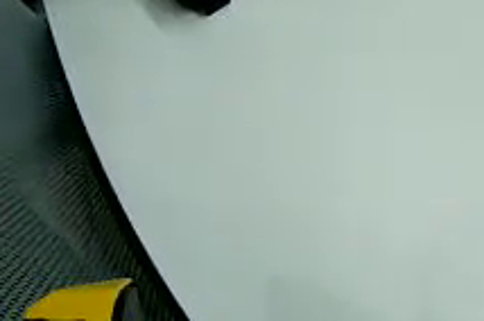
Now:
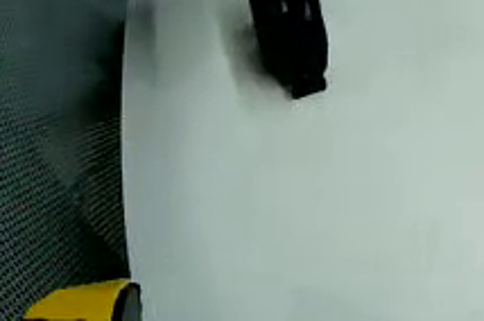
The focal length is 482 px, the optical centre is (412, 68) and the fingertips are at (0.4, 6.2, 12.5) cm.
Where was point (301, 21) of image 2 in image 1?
out of view
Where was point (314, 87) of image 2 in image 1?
[221, 3]
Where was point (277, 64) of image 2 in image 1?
out of view
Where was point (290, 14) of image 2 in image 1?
out of view
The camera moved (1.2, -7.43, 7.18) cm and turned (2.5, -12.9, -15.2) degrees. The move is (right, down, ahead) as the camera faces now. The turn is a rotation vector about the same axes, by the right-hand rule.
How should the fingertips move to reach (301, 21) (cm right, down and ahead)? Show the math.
In image 1: out of view, so can't triangulate
Depth by eye ≈ 29.8 cm
Right of the camera = (x - centre x) · depth / focal length = (301 - 412) · 29.8 / 482 = -6.9 cm
Down from the camera = (y - centre y) · depth / focal length = (21 - 68) · 29.8 / 482 = -2.9 cm
Offset = (right, down, depth) - fingertips = (-6.9, -2.9, 29.8) - (0.4, 6.2, 12.5) = (-7.3, -9.1, 17.3) cm
Would the fingertips close on that exact spot? no
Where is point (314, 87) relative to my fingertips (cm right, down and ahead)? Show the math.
In image 1: (221, 3)
Lens distortion: too large to triangulate
Depth by eye ≈ 31.1 cm
Right of the camera = (x - centre x) · depth / focal length = (314 - 412) · 31.1 / 482 = -6.3 cm
Down from the camera = (y - centre y) · depth / focal length = (87 - 68) · 31.1 / 482 = 1.2 cm
Offset = (right, down, depth) - fingertips = (-6.3, 1.2, 31.1) - (0.4, 6.2, 12.5) = (-6.7, -5.0, 18.6) cm
Would the fingertips close on that exact spot? no
